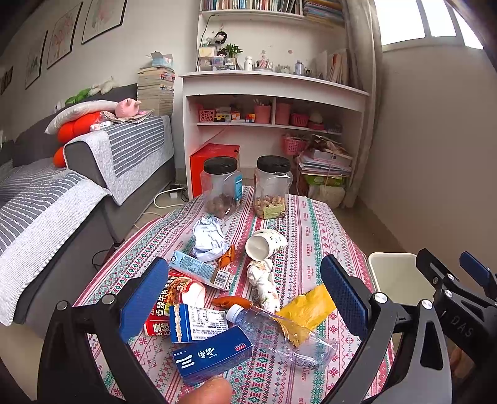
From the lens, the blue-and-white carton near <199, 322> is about 23.1 cm away.
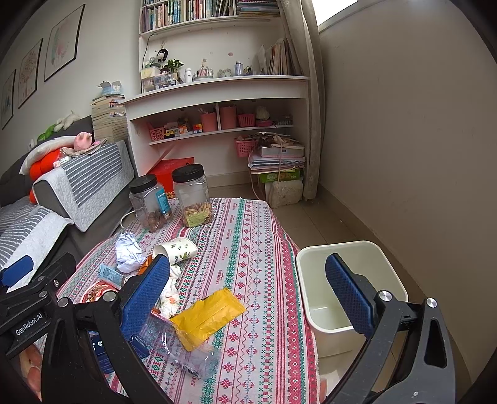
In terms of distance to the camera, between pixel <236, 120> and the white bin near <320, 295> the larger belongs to pixel <236, 120>.
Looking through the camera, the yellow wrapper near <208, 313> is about 28.2 cm away.
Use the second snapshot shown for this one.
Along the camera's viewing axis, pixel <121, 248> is 37.5 cm out.
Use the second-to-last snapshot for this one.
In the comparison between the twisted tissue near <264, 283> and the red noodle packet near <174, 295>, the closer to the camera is the red noodle packet.
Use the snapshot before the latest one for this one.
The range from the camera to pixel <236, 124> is 111.9 cm.
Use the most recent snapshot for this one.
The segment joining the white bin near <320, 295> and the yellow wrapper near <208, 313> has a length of 36.2 cm.
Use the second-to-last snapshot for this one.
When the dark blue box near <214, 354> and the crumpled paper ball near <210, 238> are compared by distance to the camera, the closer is the dark blue box.
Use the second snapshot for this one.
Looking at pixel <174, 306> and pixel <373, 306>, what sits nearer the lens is pixel <373, 306>.
